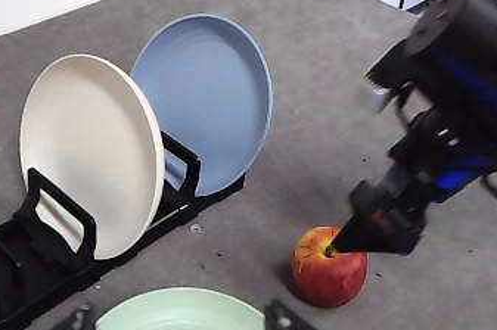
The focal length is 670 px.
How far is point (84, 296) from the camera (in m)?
0.658
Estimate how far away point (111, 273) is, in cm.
68.0
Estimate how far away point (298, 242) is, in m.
0.722
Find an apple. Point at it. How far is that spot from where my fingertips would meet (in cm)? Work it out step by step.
Where the fingertips would meet: pixel (181, 324), depth ~ 13.3 cm
Apple: pixel (329, 276), depth ~ 62.7 cm
Forward = object depth - fingertip depth = 62.7 - 13.3 = 49.4 cm
Right of the fingertips ~ 13.8 cm
Down from the fingertips ~ 5.4 cm
Total distance = sqrt(forward**2 + right**2 + down**2) = sqrt(49.4**2 + 13.8**2 + 5.4**2) = 51.6 cm
